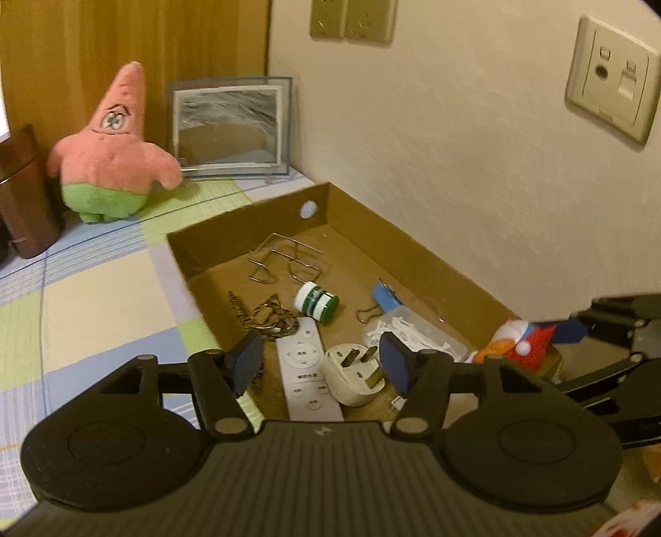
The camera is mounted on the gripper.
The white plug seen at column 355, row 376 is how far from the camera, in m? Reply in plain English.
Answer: The white plug seen at column 355, row 376 has a depth from the camera of 0.22 meters.
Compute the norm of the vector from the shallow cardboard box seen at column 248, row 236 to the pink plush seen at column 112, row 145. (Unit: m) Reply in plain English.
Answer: The Euclidean distance from the shallow cardboard box seen at column 248, row 236 to the pink plush seen at column 112, row 145 measures 0.25 meters.
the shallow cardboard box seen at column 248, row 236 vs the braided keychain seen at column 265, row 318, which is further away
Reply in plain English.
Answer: Comparing how far the shallow cardboard box seen at column 248, row 236 and the braided keychain seen at column 265, row 318 are from the camera, the farther is the shallow cardboard box.
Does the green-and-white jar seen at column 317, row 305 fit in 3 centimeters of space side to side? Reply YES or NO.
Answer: NO
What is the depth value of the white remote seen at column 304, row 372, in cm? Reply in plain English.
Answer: In camera coordinates, the white remote seen at column 304, row 372 has a depth of 24 centimeters.
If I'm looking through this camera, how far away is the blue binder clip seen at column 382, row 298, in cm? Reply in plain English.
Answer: The blue binder clip seen at column 382, row 298 appears at a camera distance of 31 centimeters.
